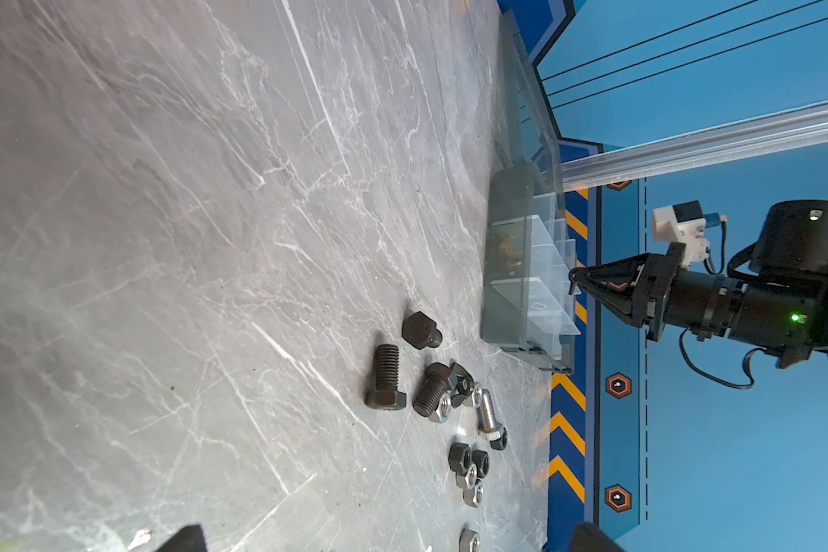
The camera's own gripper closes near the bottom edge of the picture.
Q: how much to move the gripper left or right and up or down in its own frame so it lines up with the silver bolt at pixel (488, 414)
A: Right 10.6 centimeters, down 16.9 centimeters.
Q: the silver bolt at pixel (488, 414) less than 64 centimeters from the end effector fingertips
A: Yes.
